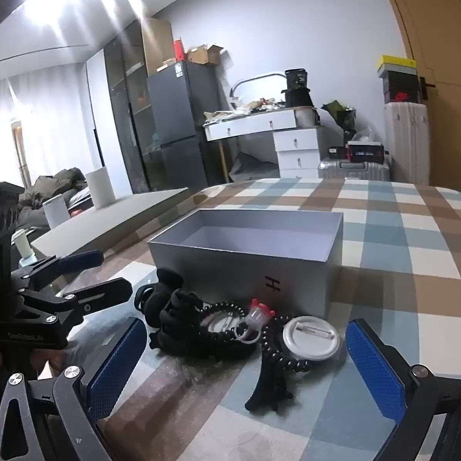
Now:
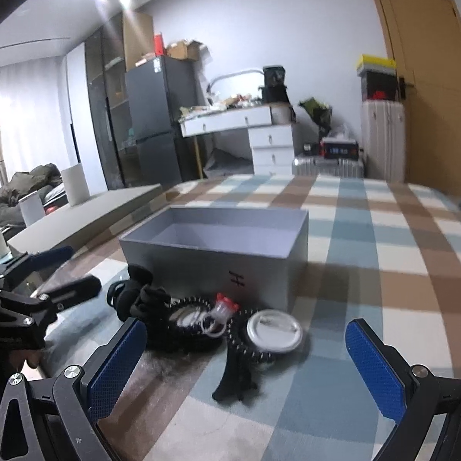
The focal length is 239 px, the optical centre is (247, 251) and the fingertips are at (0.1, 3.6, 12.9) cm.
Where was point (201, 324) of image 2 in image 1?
[234, 330]
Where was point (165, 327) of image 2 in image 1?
[196, 334]
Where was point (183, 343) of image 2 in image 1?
[215, 350]
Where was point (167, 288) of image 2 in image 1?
[199, 292]
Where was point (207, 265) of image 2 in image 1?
[241, 269]
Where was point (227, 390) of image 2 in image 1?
[261, 399]
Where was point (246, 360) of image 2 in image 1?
[282, 368]
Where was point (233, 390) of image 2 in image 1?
[267, 400]
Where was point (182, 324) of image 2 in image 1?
[214, 330]
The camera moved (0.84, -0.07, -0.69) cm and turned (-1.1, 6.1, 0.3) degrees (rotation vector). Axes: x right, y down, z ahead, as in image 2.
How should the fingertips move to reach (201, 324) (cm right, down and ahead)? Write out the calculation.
Same point in image 1: (234, 330)
Lens distortion: small
With the camera's turn undone = (234, 330) rotated by (1.1, -6.1, -0.3) degrees = (209, 326)
Parallax in x = 209 - 201 = 8 px, too small to triangulate
Estimated depth ≈ 18.3 cm
Right of the camera ≈ -3.8 cm
Down from the camera ≈ 5.9 cm
Offset = (right, down, depth) - fingertips = (-3.8, 5.9, 18.3) - (0.1, 3.6, 12.9) = (-3.9, 2.3, 5.4) cm
Between the fingers? no
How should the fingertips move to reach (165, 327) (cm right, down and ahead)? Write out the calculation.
Same point in image 1: (196, 334)
Lens distortion: small
With the camera's turn undone = (196, 334) rotated by (1.1, -6.1, -0.3) degrees = (170, 332)
Parallax in x = 170 - 165 = 5 px, too small to triangulate
Estimated depth ≈ 17.7 cm
Right of the camera ≈ -6.6 cm
Down from the camera ≈ 6.2 cm
Offset = (right, down, depth) - fingertips = (-6.6, 6.2, 17.7) - (0.1, 3.6, 12.9) = (-6.7, 2.6, 4.8) cm
Between the fingers? no
